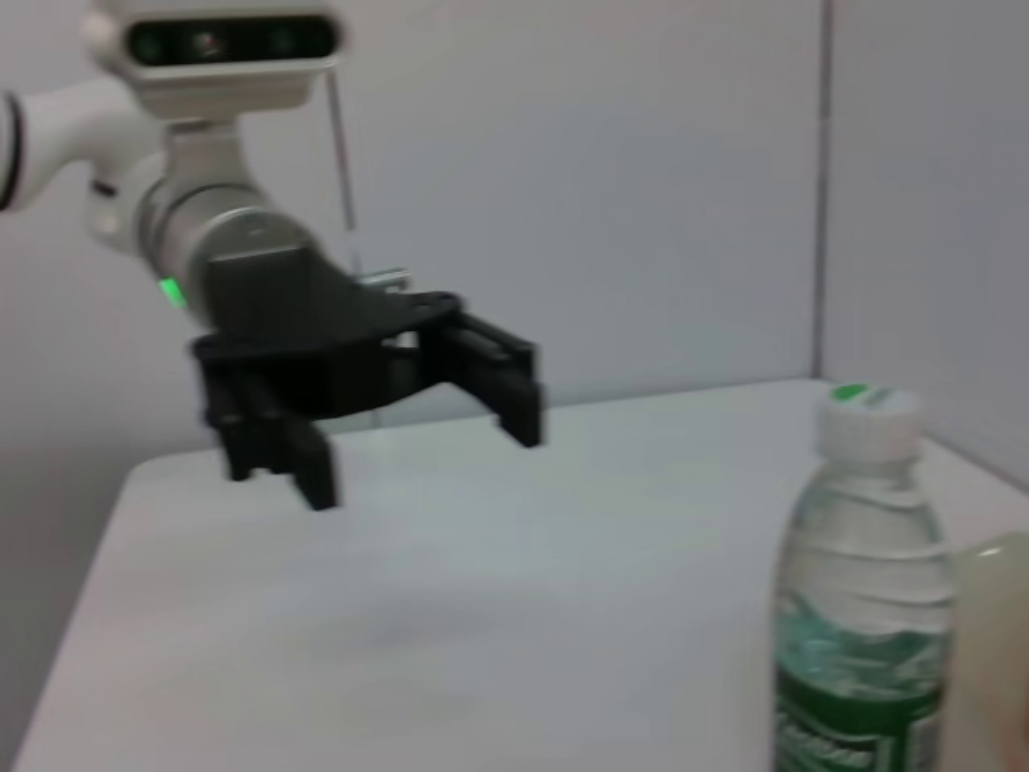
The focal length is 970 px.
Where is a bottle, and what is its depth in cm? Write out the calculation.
Pixel: (865, 571)
Edges: (779, 577), (954, 579)
Span in pixels = sqrt((954 - 779)^2 + (579 - 577)^2) = 175 px
Real span: about 5.6 cm
Depth = focal length * real span / span in pixels = 970 * 5.6 / 175 = 31.0 cm
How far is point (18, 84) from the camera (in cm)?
71.2
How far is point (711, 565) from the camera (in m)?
0.582
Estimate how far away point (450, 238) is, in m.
0.805
